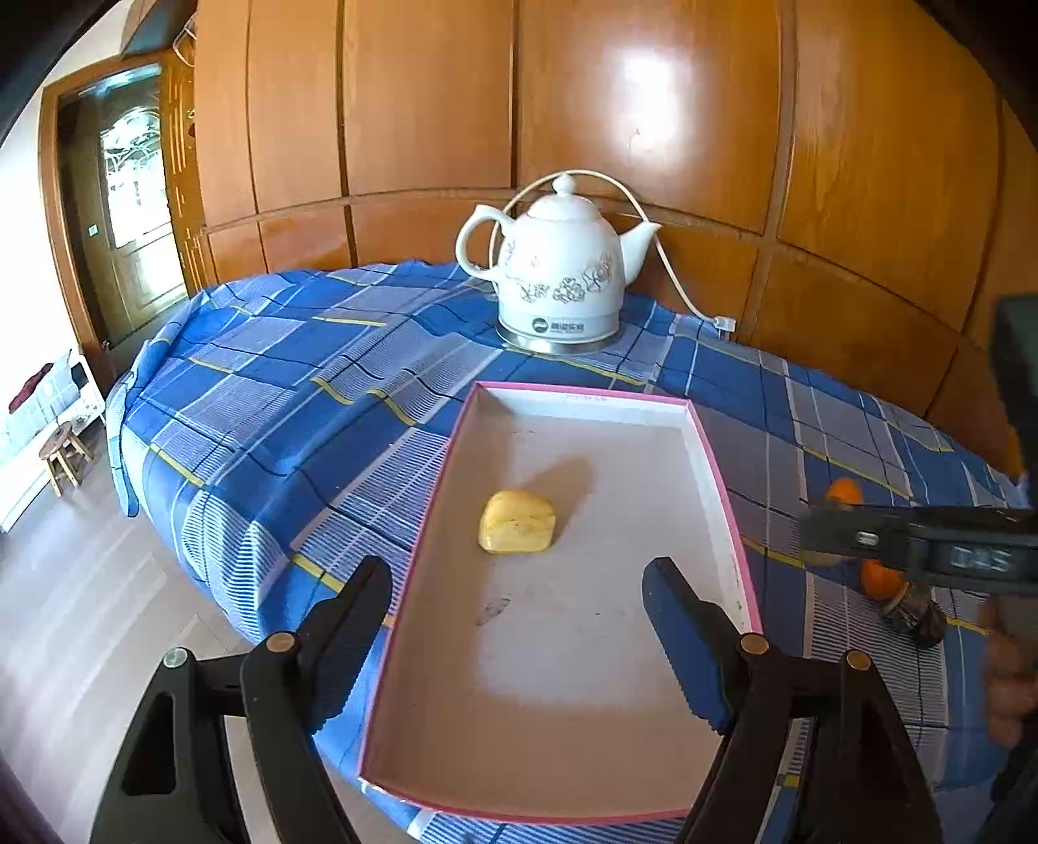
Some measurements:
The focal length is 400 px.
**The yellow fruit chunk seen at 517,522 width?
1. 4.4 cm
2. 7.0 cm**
1

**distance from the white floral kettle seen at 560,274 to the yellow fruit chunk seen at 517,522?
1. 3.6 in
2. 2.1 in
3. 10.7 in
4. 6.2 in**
3

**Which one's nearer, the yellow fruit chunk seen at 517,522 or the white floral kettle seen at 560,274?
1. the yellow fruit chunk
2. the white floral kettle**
1

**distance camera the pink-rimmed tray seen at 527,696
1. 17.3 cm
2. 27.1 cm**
1

